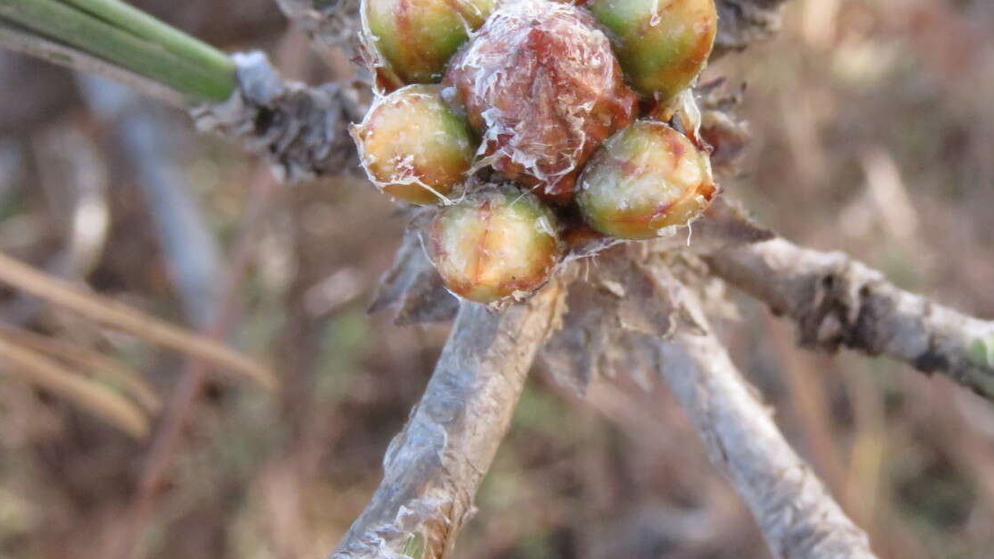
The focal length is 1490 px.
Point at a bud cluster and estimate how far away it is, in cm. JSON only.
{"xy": [534, 112], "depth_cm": 5.9}
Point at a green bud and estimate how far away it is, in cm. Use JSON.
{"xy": [645, 182], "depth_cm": 6.0}
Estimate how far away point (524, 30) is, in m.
0.060
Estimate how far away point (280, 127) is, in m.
0.080
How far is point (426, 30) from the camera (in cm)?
6.3
